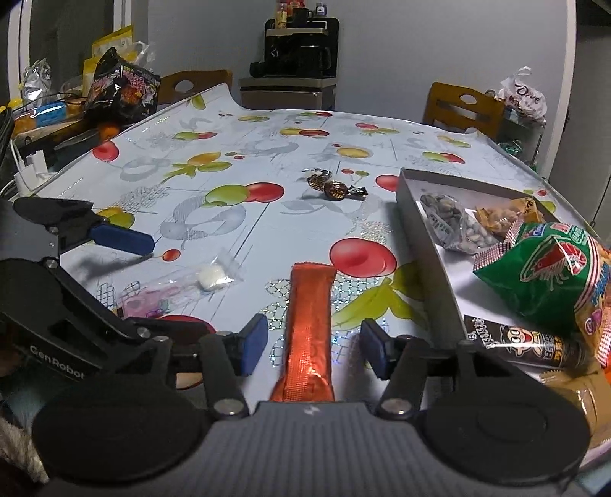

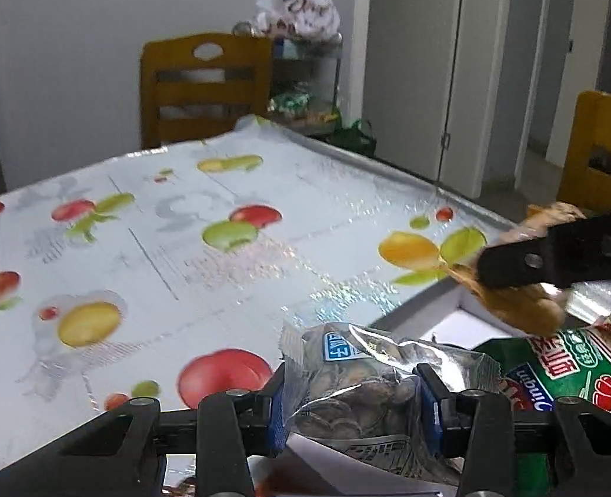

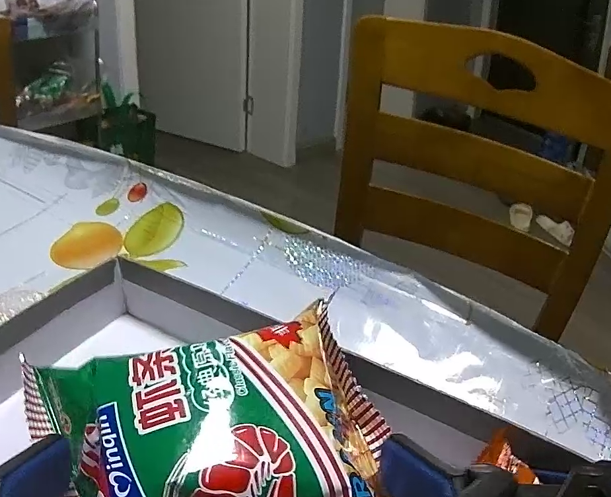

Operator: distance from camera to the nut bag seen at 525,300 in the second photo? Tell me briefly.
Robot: Maybe 164 mm.
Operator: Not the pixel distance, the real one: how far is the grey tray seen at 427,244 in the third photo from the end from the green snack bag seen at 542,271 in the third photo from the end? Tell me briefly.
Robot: Roughly 92 mm in a straight line.
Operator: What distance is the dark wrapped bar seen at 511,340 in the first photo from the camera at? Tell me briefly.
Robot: Roughly 144 mm from the viewpoint.
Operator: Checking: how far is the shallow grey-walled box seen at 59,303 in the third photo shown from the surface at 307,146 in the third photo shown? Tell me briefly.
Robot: I get 2462 mm.
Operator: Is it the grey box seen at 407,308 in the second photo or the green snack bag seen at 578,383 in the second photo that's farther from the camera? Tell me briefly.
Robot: My answer is the grey box.
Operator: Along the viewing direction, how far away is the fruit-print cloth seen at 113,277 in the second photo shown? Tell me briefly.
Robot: It's roughly 362 mm from the lens.
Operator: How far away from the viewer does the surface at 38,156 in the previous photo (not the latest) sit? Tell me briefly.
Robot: That's 1201 mm.
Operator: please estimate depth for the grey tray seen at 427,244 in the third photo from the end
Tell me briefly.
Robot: That's 196 mm.
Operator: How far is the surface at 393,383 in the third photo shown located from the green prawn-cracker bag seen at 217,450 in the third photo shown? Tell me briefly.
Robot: 104 mm or so.
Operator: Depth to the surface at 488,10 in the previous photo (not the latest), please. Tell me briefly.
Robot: Roughly 1934 mm.
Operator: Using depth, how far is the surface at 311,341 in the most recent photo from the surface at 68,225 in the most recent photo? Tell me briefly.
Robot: Looks like 266 mm.
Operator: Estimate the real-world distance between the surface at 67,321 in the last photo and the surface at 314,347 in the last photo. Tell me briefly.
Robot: Best guess: 145 mm.
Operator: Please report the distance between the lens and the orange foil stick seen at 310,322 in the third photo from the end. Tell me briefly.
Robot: About 156 mm from the camera.
